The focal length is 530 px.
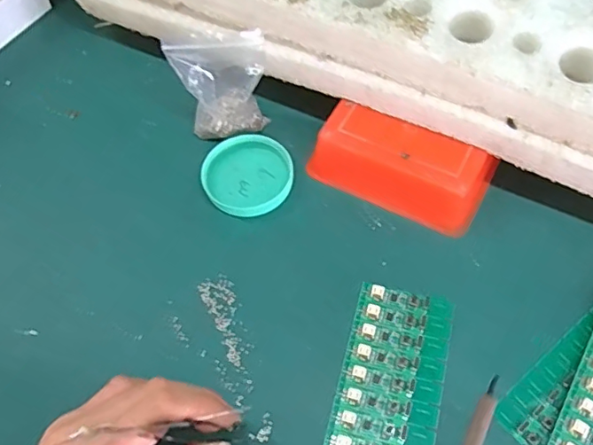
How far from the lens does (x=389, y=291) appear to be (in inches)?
14.02

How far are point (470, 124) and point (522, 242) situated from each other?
0.308 ft

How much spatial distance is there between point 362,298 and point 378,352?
38mm

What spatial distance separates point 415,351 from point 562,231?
14.1cm

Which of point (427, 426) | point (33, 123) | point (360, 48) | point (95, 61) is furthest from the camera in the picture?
point (95, 61)

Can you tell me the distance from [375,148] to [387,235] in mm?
63

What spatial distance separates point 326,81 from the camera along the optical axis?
0.39m

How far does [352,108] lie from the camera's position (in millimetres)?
390

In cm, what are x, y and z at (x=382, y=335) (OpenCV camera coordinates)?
(5.7, 7.4, 34.3)

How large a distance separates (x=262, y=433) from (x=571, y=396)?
0.19 metres

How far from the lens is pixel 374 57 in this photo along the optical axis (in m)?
0.35

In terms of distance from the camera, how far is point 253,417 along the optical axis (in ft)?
1.06

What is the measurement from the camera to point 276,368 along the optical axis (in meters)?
0.34

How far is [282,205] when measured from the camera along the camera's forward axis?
1.322 ft

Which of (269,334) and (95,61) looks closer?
(269,334)

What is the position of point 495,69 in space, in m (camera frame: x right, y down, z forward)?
(0.120, -0.092, 0.313)

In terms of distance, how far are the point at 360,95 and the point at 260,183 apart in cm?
10.0

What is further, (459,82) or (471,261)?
(471,261)

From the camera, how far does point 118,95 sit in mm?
471

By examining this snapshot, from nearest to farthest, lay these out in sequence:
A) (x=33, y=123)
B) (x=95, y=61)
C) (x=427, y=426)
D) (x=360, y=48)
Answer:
(x=427, y=426) < (x=360, y=48) < (x=33, y=123) < (x=95, y=61)

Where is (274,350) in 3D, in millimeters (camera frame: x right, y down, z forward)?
(-14, 83, 345)

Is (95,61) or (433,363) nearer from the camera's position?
(433,363)

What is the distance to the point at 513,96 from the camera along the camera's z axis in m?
0.32
